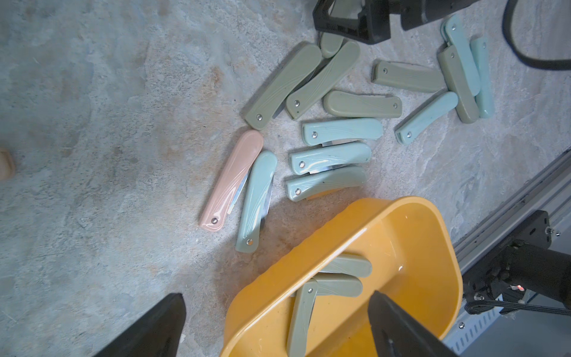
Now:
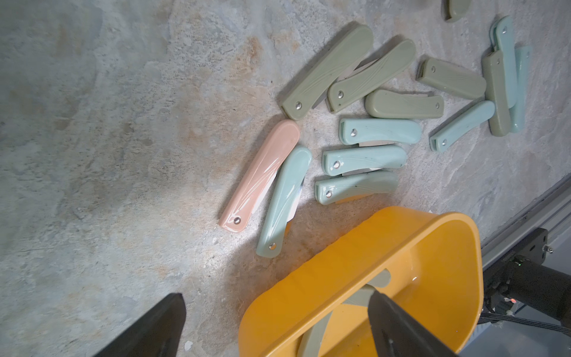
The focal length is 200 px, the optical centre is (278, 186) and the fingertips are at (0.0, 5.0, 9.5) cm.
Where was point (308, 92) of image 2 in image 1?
[267, 104]
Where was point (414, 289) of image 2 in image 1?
[401, 280]
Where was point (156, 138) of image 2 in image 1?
[141, 156]
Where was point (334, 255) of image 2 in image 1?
[306, 246]
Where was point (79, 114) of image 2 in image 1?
[79, 143]
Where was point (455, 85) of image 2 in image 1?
[410, 82]
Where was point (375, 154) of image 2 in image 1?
[339, 152]
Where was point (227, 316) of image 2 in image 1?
[216, 310]
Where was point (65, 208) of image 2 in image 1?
[71, 220]
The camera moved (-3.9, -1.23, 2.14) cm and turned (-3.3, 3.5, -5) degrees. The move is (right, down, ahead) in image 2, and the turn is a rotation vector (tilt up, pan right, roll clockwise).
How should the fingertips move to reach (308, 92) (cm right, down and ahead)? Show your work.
Match in image 1: (267, 104)
Lens distortion: small
Corrected for the turn = (267, 104) rotated by (3.3, -3.5, 5) degrees = (262, 89)
Parallax in x = 262 − 308 = -46 px
Pixels from centre = 262 − 278 = -16 px
Depth = (focal length × move right − pixels from centre × move ahead) ÷ parallax = (200 × (-3.9) − (-16) × 2.14) ÷ (-46) = (-780 − (-34.24)) ÷ (-46) = -745.76 ÷ (-46) = 16.2 cm
Right of the camera ≈ 2.5 cm
Down from the camera ≈ -7.2 cm
From the fingertips = (right, down, depth) − fingertips = (2.5, -7.2, 16.2) − (0.0, 5.0, 9.5) = (2.5, -12.2, 6.7) cm
If I closed now, would that point be between the fingertips? no
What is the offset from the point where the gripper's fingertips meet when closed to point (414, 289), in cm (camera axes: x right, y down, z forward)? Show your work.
Match in image 1: (401, 280)
Lens distortion: small
Corrected for the turn = (401, 280) rotated by (3.3, -3.5, 5) degrees = (374, 273)
Parallax in x = 374 − 414 = -40 px
Pixels from centre = 374 − 278 = 96 px
Depth = (focal length × move right − pixels from centre × move ahead) ÷ parallax = (200 × (-3.9) − 96 × 2.14) ÷ (-40) = (-780 − 205.44) ÷ (-40) = -985.44 ÷ (-40) = 24.6 cm
Right of the camera ≈ 16.8 cm
Down from the camera ≈ 11.9 cm
From the fingertips = (right, down, depth) − fingertips = (16.8, 11.9, 24.6) − (0.0, 5.0, 9.5) = (16.8, 6.9, 15.1) cm
If I closed now, would that point be between the fingertips? no
